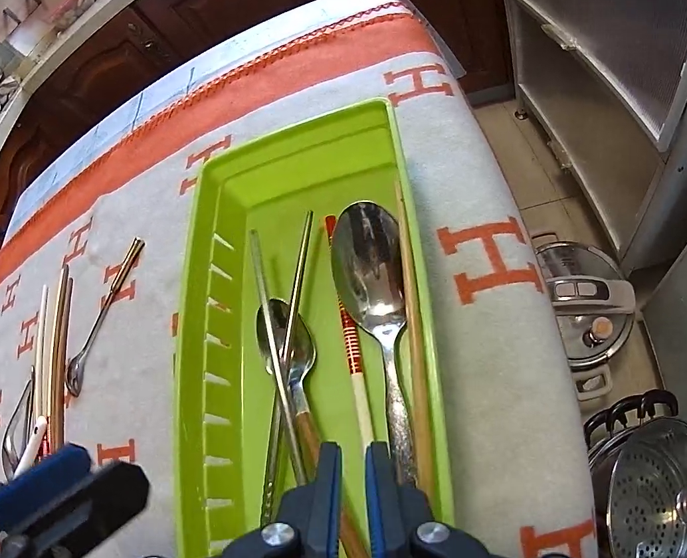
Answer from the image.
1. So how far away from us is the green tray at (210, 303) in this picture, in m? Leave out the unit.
0.207
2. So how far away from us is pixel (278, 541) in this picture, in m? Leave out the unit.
0.069
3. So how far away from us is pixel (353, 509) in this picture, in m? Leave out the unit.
0.160
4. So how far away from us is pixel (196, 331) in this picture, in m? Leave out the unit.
0.191
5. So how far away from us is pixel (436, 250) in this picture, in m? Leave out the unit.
0.203
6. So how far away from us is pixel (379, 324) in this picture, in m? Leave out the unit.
0.185
